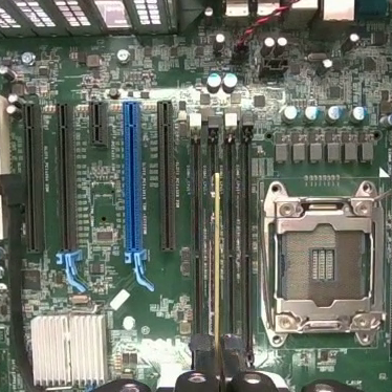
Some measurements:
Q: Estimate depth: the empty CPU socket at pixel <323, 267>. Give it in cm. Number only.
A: 25.3
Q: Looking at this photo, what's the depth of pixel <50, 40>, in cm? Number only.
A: 25.9
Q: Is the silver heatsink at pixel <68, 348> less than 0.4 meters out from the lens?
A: yes
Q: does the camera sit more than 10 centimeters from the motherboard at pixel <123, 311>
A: yes
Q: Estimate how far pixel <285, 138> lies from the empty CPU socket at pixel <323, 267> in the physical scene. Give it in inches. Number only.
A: 3.3
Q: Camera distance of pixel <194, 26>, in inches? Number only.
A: 10.2
